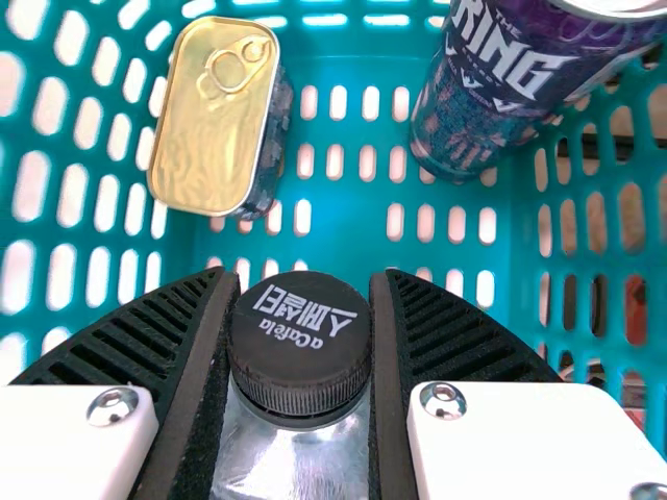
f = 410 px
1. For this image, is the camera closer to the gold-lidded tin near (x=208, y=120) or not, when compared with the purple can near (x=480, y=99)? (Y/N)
N
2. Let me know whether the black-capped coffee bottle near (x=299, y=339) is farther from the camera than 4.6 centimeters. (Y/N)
Y
